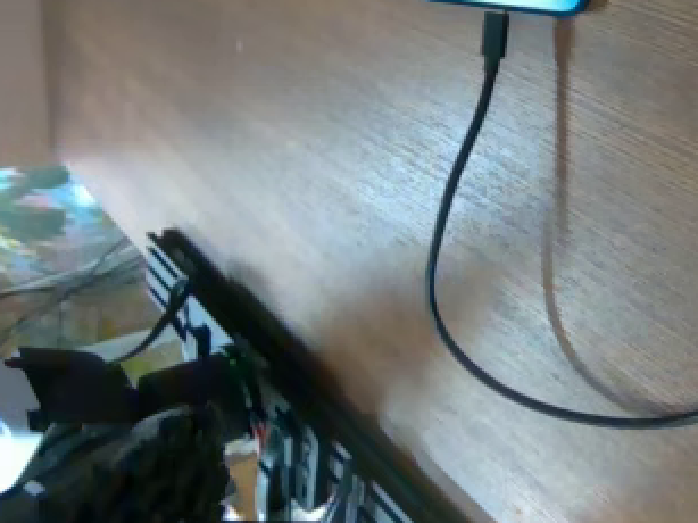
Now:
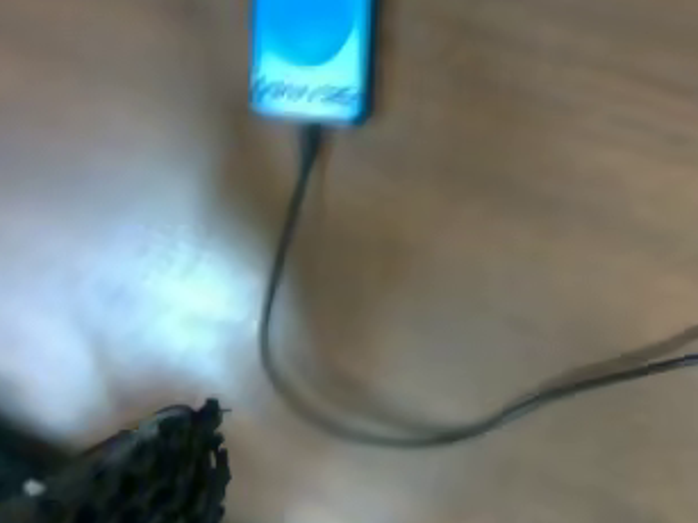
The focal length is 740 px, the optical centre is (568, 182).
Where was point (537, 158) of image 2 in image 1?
out of view
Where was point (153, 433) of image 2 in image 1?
on the gripper
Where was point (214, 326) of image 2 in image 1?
[420, 249]
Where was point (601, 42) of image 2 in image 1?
out of view
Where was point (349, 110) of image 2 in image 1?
out of view
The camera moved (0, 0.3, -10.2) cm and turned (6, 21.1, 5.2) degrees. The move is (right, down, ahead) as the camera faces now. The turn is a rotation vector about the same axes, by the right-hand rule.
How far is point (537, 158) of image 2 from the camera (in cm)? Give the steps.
In image 1: out of view, so can't triangulate
Depth by eye ~ 35.5 cm
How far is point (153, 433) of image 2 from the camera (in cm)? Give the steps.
In image 1: it moves with the camera, so can't triangulate
Depth by eye ~ 8.2 cm
